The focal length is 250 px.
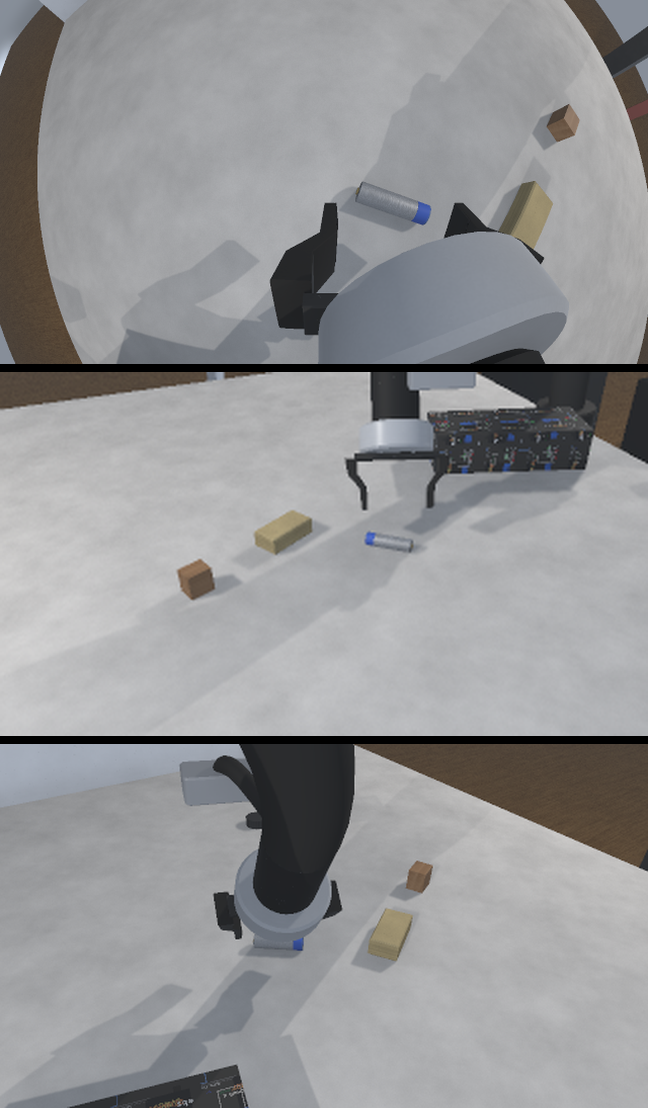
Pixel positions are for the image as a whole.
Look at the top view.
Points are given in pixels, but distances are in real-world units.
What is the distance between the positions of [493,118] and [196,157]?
0.806 feet

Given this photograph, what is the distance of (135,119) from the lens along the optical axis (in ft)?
0.59

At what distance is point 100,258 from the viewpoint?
0.16m

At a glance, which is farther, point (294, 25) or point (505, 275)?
point (294, 25)

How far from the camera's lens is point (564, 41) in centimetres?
19.5

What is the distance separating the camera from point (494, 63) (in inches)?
7.29

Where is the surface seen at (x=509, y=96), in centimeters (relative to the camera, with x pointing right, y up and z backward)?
(17.4, 8.0, -18.0)

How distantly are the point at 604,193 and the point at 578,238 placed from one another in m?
0.09

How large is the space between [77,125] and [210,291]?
24.8 centimetres

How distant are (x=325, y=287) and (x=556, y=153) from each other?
252 millimetres

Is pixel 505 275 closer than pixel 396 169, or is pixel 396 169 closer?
pixel 505 275

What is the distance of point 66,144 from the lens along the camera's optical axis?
0.587 feet

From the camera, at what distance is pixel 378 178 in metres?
0.17

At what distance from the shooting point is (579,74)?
188 millimetres

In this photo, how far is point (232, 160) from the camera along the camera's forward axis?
17.3 centimetres

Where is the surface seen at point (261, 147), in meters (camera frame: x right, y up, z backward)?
(-0.045, 0.024, -0.174)

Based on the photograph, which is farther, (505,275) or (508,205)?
(508,205)
